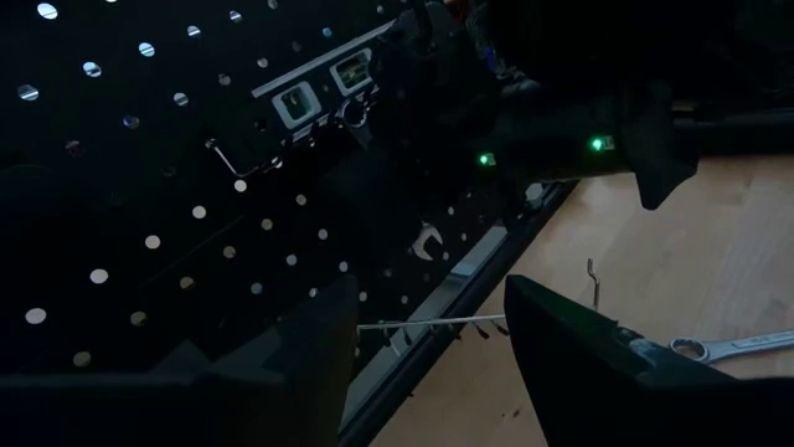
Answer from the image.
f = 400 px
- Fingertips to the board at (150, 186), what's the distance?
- It's 21.1 cm.
